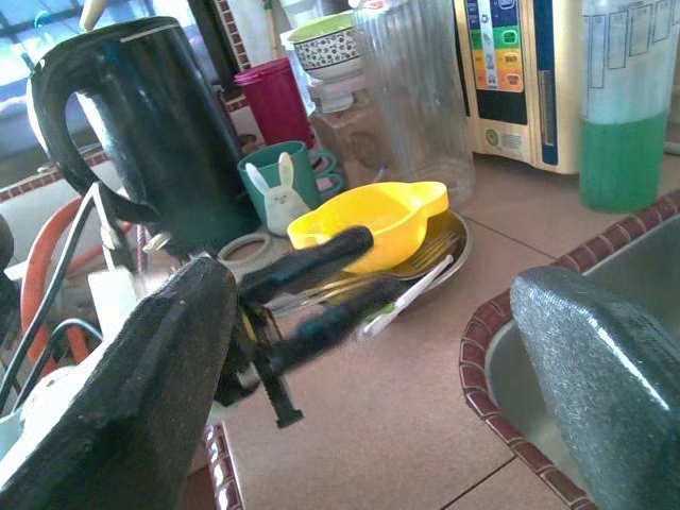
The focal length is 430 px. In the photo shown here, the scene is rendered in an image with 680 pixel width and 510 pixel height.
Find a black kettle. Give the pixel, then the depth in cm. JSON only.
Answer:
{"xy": [129, 128], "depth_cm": 46.0}

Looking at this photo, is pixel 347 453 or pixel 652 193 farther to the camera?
pixel 652 193

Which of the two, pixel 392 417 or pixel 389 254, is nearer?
pixel 392 417

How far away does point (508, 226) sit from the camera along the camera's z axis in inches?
15.79

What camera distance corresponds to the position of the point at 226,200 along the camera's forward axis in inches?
20.62

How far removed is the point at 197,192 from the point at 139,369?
18.64 inches

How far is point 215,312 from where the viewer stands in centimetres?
8.8

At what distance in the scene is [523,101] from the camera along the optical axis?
411 mm

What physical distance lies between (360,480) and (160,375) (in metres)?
0.211

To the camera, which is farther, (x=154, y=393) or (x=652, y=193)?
(x=652, y=193)

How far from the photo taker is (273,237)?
51.1cm

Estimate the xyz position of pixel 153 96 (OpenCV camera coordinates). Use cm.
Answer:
(-20.1, -16.6, 45.7)

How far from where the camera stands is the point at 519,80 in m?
0.404

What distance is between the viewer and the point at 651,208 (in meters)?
0.365

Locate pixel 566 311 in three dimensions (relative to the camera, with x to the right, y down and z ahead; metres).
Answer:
(0.042, 0.012, 0.079)

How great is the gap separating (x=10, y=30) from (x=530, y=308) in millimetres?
1072

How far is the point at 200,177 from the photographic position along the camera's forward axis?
50.3 centimetres

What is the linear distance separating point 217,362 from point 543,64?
0.398 m
